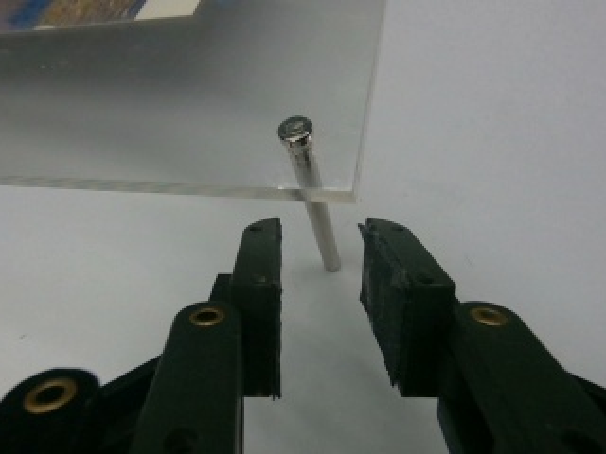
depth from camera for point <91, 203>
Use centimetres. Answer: 16.7cm, roughly.
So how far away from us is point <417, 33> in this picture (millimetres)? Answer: Roughly 224mm from the viewpoint.
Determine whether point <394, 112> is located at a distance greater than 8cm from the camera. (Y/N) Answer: Y
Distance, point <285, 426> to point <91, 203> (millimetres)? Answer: That's roughly 116mm.
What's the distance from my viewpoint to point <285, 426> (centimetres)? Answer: It's about 12.3cm away.
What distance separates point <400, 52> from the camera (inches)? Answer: 8.5in from the camera.
